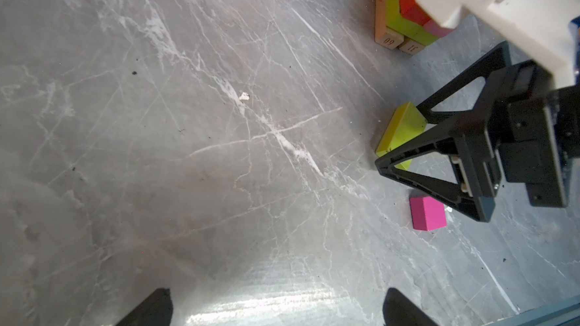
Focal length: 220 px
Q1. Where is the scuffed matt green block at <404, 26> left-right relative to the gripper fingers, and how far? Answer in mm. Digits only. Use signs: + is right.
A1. 125

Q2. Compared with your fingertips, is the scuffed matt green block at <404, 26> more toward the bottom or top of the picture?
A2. top

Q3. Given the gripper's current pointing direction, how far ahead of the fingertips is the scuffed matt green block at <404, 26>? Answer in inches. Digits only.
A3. 7.4

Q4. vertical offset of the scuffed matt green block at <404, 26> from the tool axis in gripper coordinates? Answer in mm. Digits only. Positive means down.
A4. -112

